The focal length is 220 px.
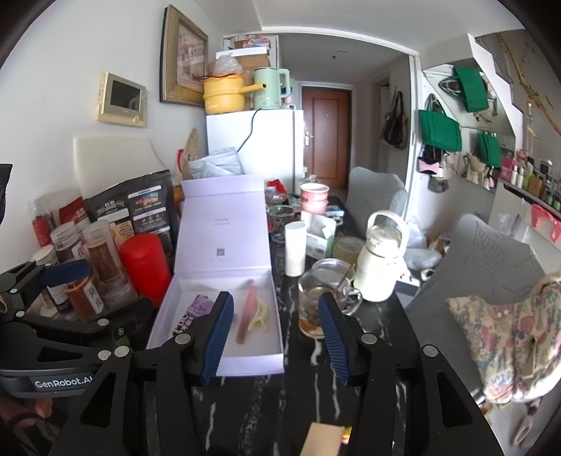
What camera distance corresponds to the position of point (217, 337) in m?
0.090

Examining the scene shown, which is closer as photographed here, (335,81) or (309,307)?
(309,307)

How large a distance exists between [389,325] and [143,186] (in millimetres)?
627

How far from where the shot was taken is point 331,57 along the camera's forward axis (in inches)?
72.89

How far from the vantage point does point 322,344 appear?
35.2cm

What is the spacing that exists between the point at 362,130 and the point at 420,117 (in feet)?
5.933

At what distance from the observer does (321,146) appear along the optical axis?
3.629m

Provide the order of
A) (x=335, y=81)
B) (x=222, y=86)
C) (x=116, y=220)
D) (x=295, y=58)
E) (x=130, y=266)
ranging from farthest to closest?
(x=335, y=81) > (x=295, y=58) > (x=222, y=86) > (x=116, y=220) > (x=130, y=266)

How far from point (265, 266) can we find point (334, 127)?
3.798 m

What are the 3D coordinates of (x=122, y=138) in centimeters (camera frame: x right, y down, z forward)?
(-47.5, -31.2, 49.2)

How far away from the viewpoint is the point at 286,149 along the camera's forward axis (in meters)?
1.047

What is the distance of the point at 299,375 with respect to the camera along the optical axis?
0.980ft

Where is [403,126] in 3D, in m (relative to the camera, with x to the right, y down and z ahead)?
(1.267, -1.123, 1.653)

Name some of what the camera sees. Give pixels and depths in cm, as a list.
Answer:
- white kettle (380, 259): 38.6 cm
- purple carton (200, 306): 39.2 cm
- stirrer (344, 277): 35.3 cm
- pink strip (247, 314): 39.3 cm
- red canister (145, 263): 37.3 cm
- white cylinder (294, 249): 50.2 cm

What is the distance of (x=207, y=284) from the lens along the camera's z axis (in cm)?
47.2

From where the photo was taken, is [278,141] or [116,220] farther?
[278,141]

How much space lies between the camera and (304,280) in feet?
1.189

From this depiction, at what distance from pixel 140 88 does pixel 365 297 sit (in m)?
0.917
